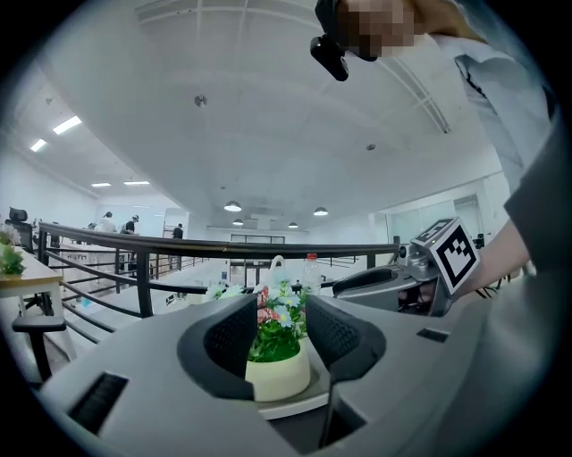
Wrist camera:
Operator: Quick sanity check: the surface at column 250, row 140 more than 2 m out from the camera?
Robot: yes
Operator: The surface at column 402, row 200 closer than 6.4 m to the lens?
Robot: yes
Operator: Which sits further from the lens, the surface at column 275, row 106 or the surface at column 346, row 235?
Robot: the surface at column 346, row 235
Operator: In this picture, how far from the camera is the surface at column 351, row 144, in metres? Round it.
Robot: 3.0 m
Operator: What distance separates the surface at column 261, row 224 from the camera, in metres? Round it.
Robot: 6.7 m
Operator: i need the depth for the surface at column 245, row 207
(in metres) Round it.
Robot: 6.7 m
